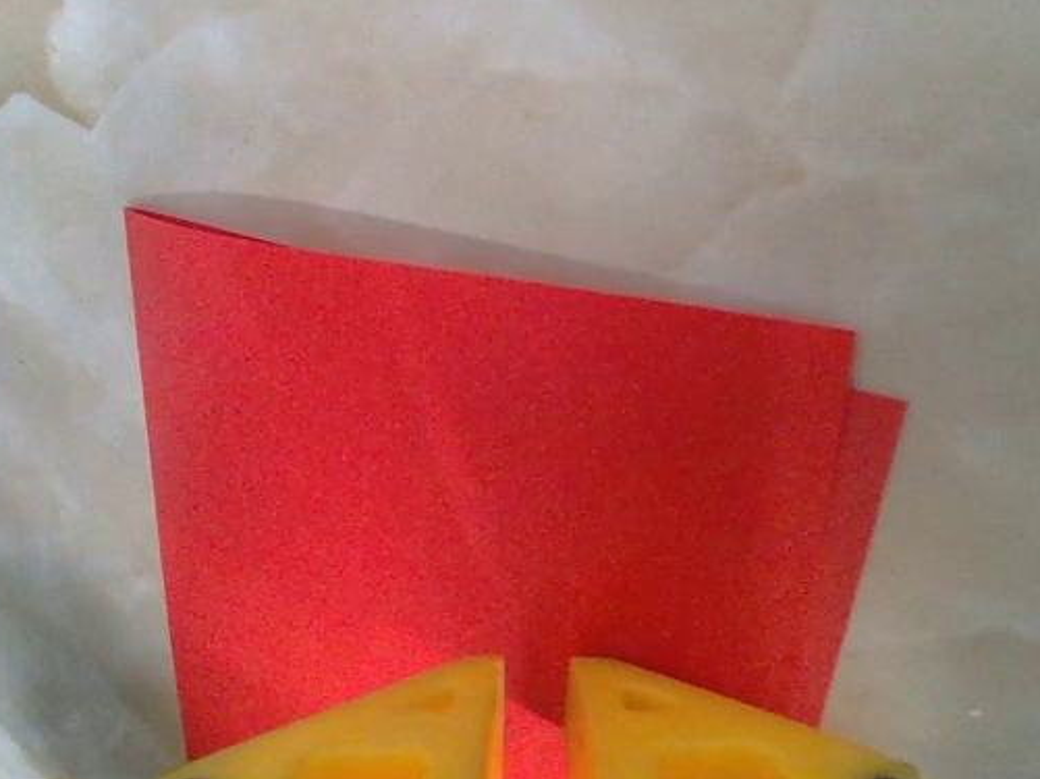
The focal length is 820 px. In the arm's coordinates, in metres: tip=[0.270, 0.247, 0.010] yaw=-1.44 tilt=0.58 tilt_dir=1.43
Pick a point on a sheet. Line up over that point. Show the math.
Sheet: pixel (482, 485)
Where the gripper would land: (551, 693)
Gap right in the picture ~ -0.009 m
Gap up in the picture ~ 0.024 m
Picture right, in the arm's axes = (cos(yaw), sin(yaw)) = (cos(-1.44), sin(-1.44)) = (0.130, -0.991)
Picture up, in the arm's axes = (-sin(yaw), cos(yaw)) = (0.991, 0.130)
Move = gap right * picture right + gap up * picture up = -0.009 * (0.130, -0.991) + 0.024 * (0.991, 0.130) = (0.023, 0.012) m
Target = tip + move = (0.270, 0.247) + (0.023, 0.012) = (0.293, 0.259) m
Distance to move = sqrt(0.023**2 + 0.012**2) = 0.026 m
Already lined up (within 0.02 m)? 0.026 >= 0.02, so no
